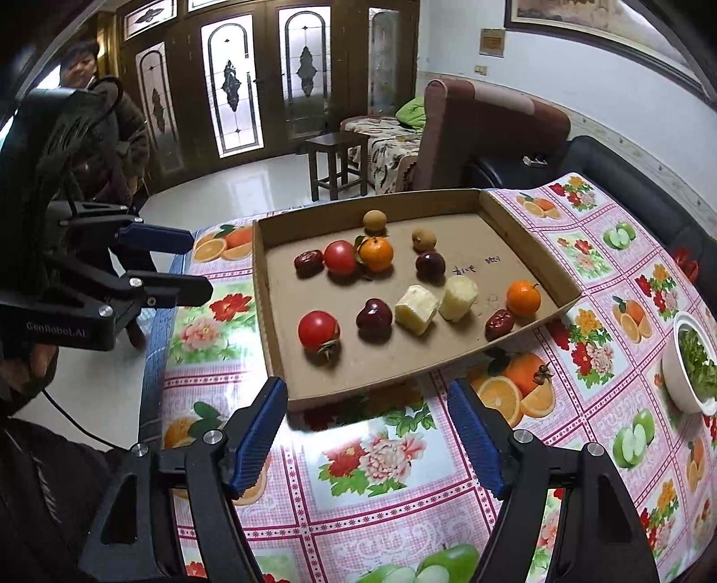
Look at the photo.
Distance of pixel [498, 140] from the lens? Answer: Approx. 1.136 m.
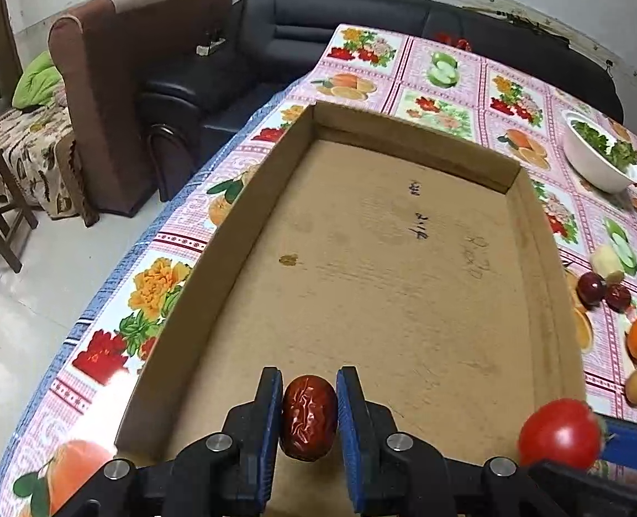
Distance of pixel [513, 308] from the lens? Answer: Approx. 0.203 m.
